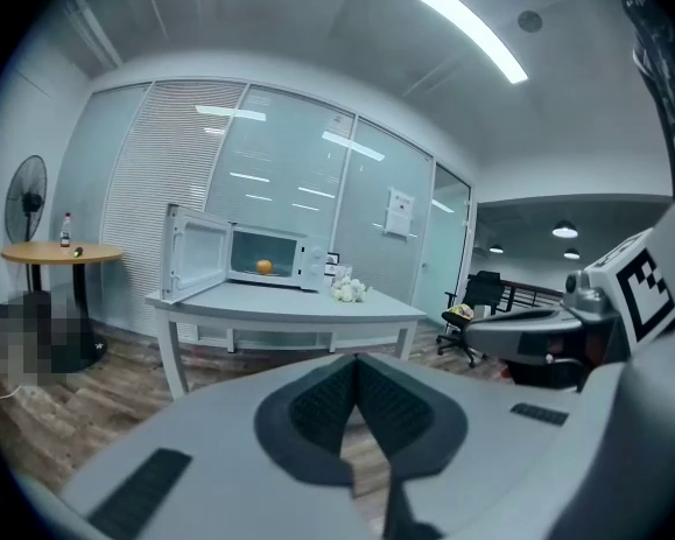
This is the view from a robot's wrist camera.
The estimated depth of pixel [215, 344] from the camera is 1.302 m.
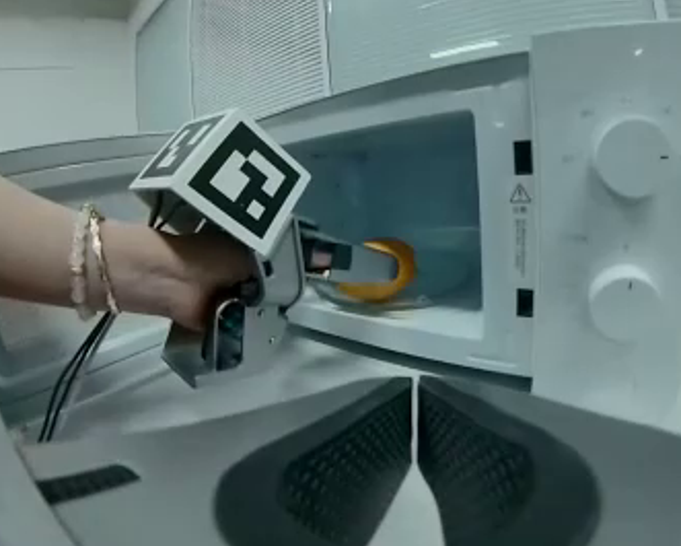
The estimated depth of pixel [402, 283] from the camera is 0.295 m.
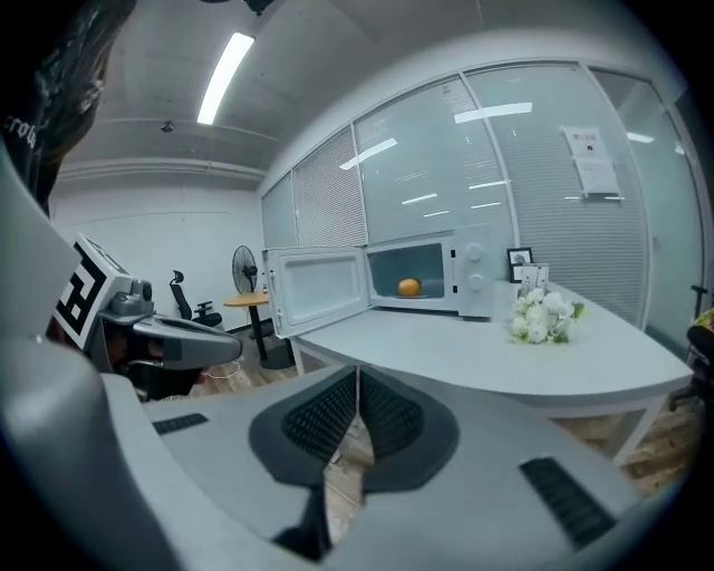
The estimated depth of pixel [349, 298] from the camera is 0.603 m.
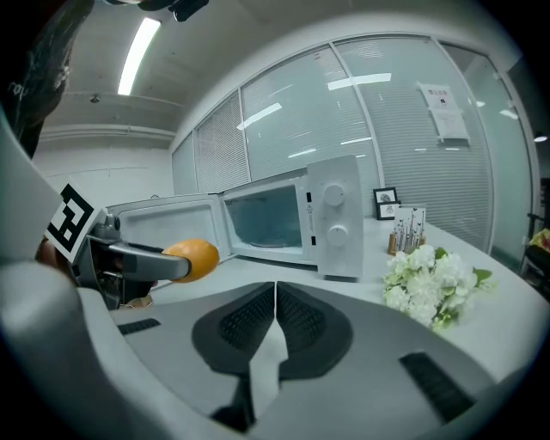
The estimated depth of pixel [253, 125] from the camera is 1.097 m.
